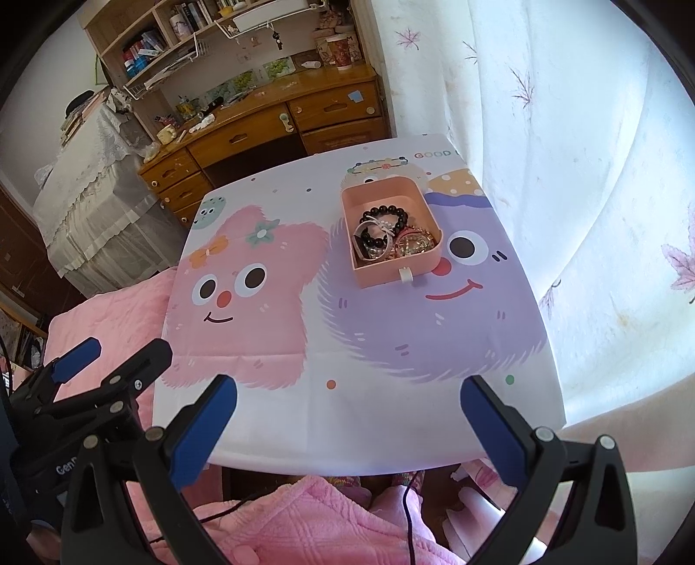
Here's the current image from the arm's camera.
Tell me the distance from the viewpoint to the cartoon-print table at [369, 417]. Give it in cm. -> 30.6 centimeters.
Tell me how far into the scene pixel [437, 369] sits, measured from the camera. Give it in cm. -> 31.3 centimeters.
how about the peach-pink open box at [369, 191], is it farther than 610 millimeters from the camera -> No.
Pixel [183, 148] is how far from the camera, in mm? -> 867 millimeters.
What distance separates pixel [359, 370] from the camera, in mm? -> 336 millimeters.
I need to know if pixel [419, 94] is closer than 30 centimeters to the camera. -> No.
